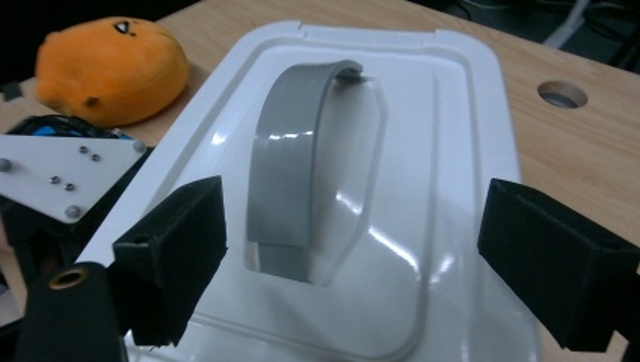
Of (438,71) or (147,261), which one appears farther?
(438,71)

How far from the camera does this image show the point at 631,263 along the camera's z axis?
6.1 centimetres

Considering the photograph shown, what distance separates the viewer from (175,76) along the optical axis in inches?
14.24

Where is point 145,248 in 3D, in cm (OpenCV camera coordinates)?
(-3.3, 1.3, 6.3)

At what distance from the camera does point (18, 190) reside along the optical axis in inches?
6.32

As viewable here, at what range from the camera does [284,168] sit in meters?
0.122

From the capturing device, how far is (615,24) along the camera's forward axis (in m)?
1.634

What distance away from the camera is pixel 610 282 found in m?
0.063

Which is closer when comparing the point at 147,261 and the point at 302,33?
the point at 147,261

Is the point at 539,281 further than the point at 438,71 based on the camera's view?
No

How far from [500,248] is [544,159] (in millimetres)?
282

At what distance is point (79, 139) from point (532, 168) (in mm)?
357

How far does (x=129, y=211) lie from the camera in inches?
5.76

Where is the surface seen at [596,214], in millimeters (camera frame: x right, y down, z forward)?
(232, 29, 272)

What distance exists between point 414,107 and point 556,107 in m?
0.267

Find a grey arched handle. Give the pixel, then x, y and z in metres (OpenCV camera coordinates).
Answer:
(302, 165), at (-0.006, -0.006, 0.120)

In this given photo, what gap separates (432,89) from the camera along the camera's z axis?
0.190m

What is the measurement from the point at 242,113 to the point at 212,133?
0.072 feet
